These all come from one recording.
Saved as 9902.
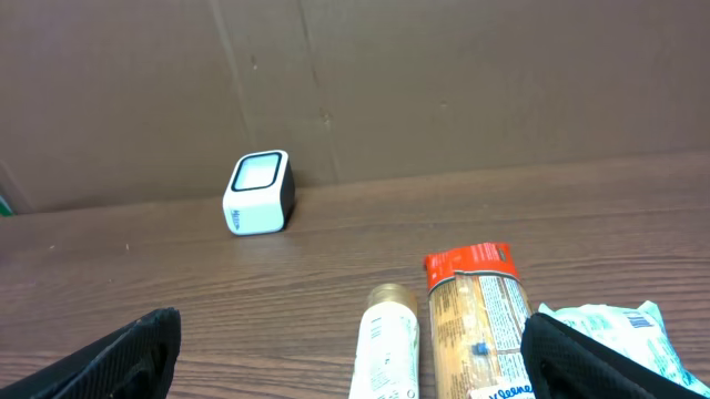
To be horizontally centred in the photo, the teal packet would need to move left.
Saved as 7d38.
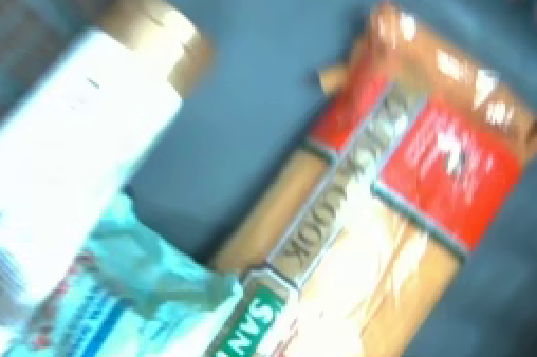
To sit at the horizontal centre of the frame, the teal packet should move right.
